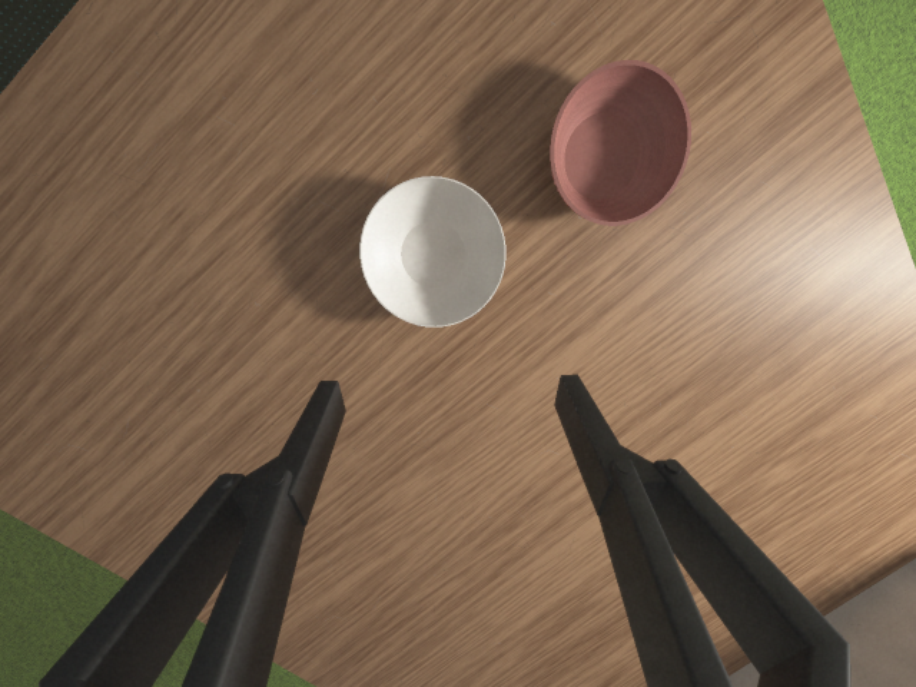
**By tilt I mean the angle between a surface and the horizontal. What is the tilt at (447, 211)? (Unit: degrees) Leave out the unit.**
31

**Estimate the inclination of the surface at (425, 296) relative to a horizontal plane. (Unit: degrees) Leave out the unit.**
30

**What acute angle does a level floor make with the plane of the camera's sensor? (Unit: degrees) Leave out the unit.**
17

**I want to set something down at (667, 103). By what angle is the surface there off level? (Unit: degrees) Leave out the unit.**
64

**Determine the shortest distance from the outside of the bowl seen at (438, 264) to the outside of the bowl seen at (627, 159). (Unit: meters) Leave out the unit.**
0.05

